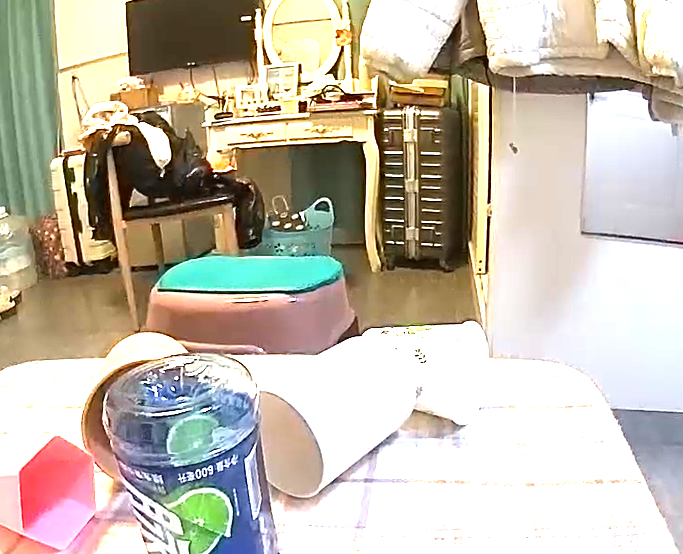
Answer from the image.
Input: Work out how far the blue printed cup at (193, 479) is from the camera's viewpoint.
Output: Approximately 0.22 metres.
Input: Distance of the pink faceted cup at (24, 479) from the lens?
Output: Approximately 0.26 metres.
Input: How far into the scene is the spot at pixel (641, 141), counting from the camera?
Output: Approximately 1.29 metres.
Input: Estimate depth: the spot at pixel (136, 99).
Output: Approximately 2.58 metres.
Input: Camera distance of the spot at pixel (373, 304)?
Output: Approximately 2.15 metres.
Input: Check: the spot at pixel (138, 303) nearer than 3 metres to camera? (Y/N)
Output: Y.
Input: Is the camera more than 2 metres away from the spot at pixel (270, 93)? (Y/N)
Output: Y.
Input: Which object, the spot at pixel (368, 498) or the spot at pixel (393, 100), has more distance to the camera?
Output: The spot at pixel (393, 100).
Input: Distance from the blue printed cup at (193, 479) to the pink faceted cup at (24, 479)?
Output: Approximately 0.12 metres.
